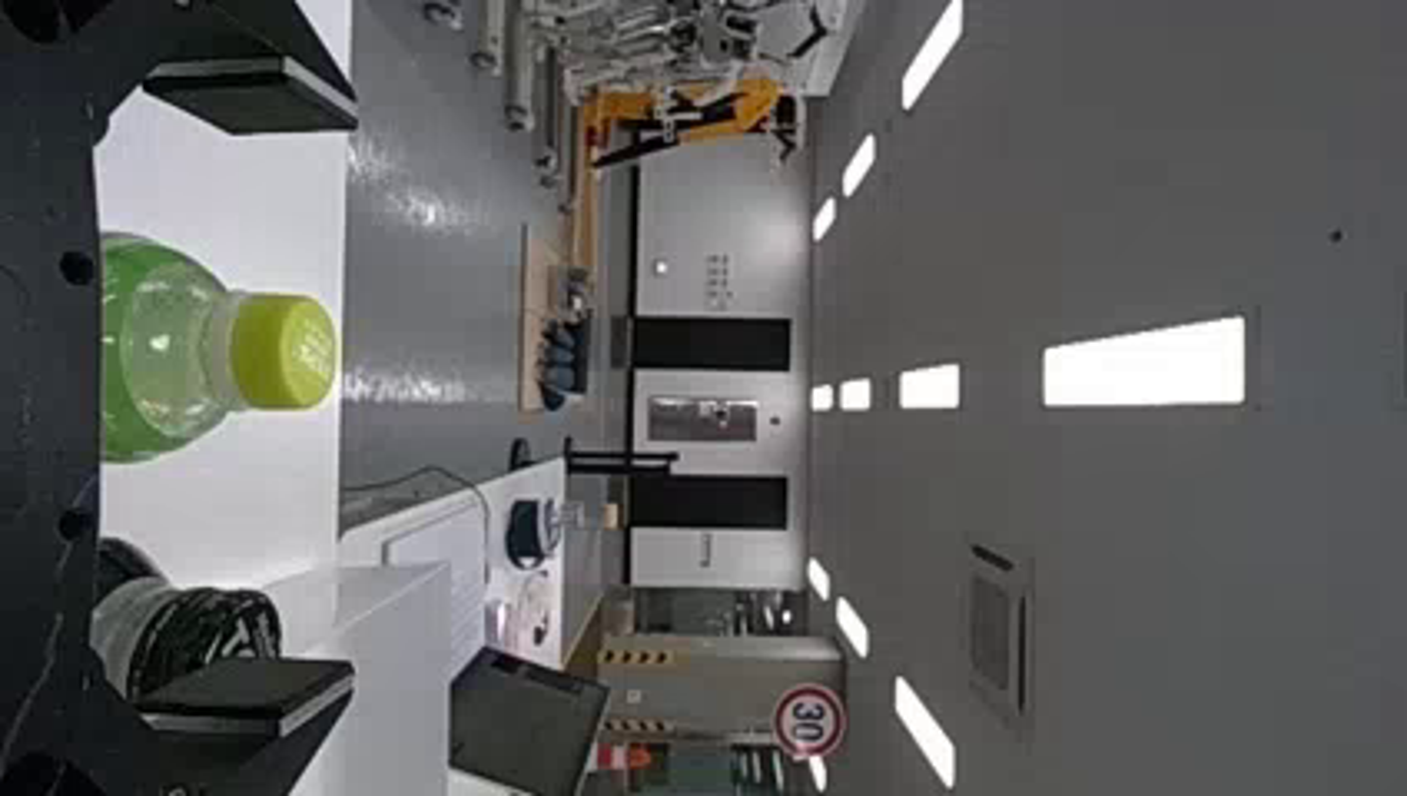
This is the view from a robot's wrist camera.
Query: will need to grip the lime cap, how wide is it
I need it in centimeters.
Result: 2.5 cm
Query: Give me the depth of the lime cap. I need it in centimeters.
Result: 17.3 cm
